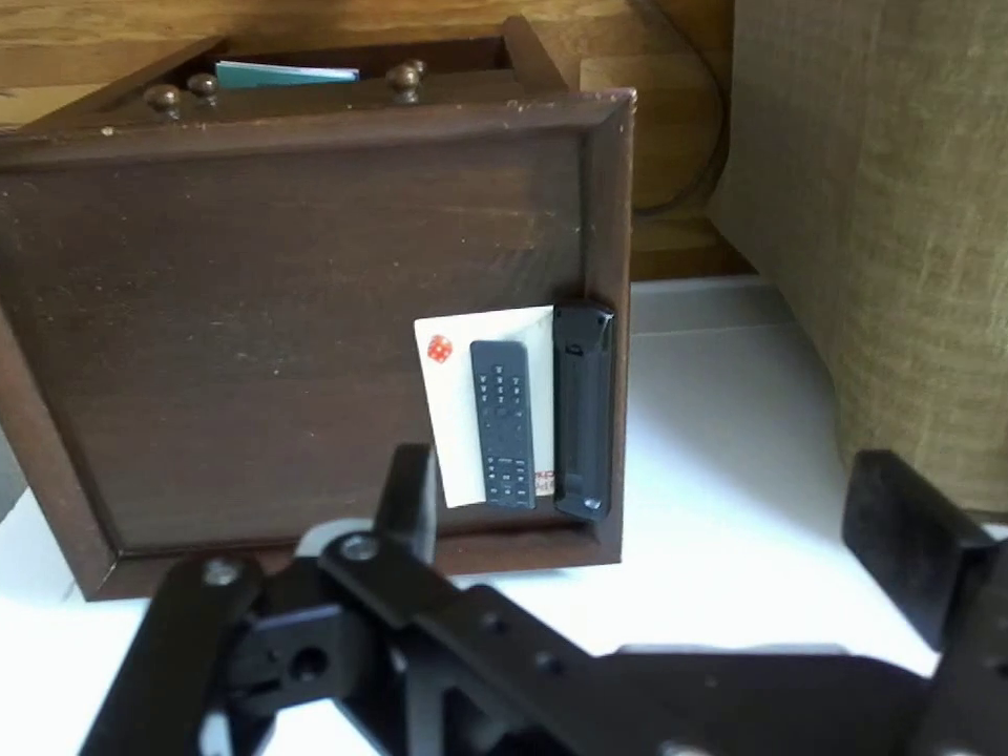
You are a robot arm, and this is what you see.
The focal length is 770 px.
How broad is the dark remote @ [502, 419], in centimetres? 4.3
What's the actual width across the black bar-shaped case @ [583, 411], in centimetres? 4.6
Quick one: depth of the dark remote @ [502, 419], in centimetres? 62.6
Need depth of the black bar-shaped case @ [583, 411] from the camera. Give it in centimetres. 61.6
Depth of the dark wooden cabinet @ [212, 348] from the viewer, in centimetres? 62.2
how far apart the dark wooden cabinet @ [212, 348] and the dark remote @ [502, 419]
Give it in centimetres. 24.1
